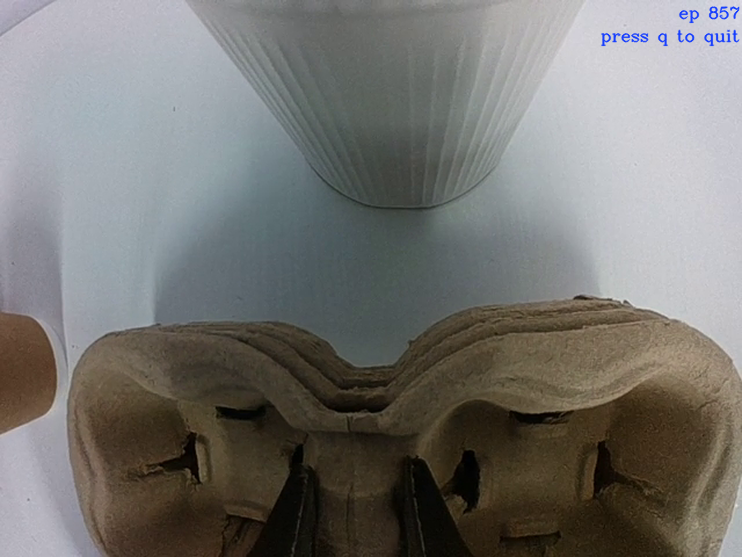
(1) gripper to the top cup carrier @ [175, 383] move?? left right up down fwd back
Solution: Left 0.050 m, then up 0.019 m, then forward 0.016 m.
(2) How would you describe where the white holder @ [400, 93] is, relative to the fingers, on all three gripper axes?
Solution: Right 0.009 m, then up 0.089 m, then forward 0.025 m.
